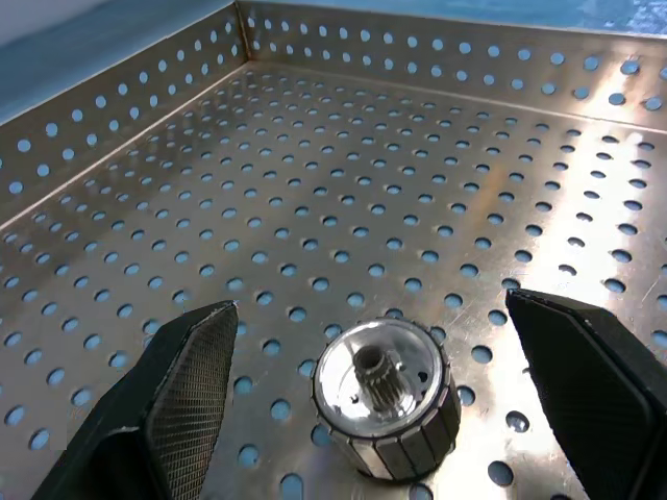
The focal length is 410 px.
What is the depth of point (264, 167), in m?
0.245
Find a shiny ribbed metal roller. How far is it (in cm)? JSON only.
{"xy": [415, 411], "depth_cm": 10.6}
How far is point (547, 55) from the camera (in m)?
0.227
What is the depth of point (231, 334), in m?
0.100
